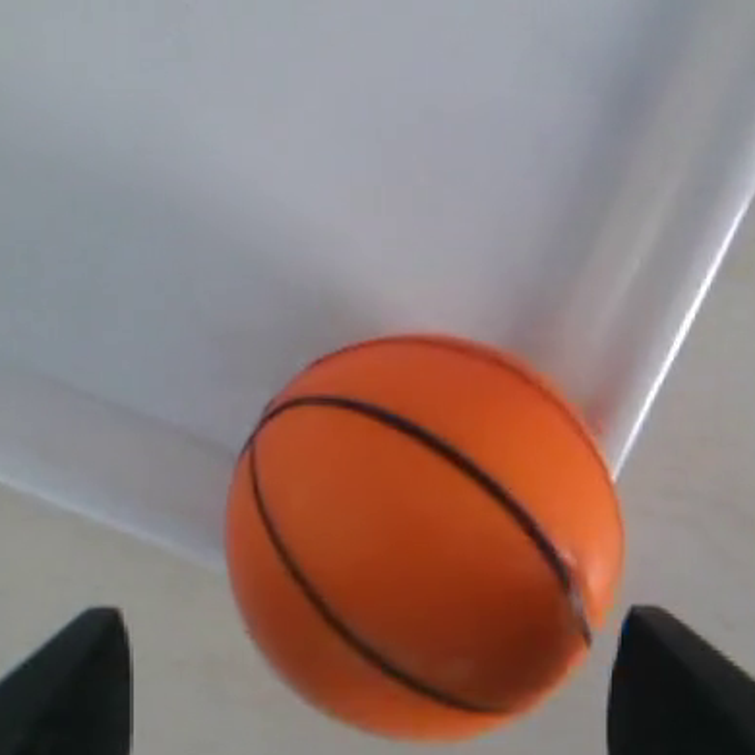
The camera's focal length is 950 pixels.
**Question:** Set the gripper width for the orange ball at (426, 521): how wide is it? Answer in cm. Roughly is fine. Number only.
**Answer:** 5

